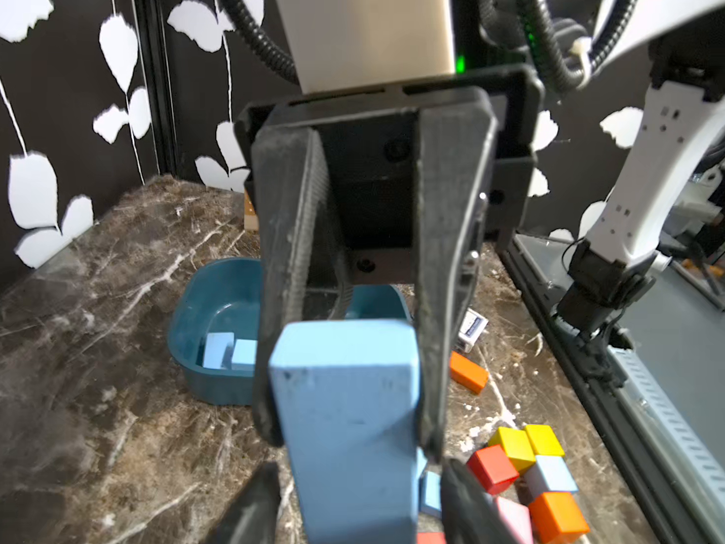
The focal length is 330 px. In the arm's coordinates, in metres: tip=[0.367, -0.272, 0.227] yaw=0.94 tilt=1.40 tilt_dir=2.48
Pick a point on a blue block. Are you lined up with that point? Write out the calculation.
Blue block: at (341, 366)
Where the gripper would land, going straight down: (355, 472)
Offset right in the picture ~ -0.010 m
Offset up in the picture ~ -0.005 m (as if seen from straight overhead; perspective puts the point's pixel above the landing spot)
Picture right, in the arm's axes = (cos(yaw), sin(yaw)) = (cos(0.94), sin(0.94)) = (0.590, 0.808)
Picture up, in the arm's axes = (-sin(yaw), cos(yaw)) = (-0.808, 0.590)
Move = offset right * picture right + offset up * picture up = -0.010 * (0.590, 0.808) + (-0.005) * (-0.808, 0.590) = (-0.002, -0.011) m
Target = tip + move = (0.367, -0.272) + (-0.002, -0.011) = (0.365, -0.283) m
Distance to move = sqrt((-0.002)**2 + (-0.011)**2) = 0.011 m
Lined up (within 0.02 m)? 0.011 < 0.02, so yes
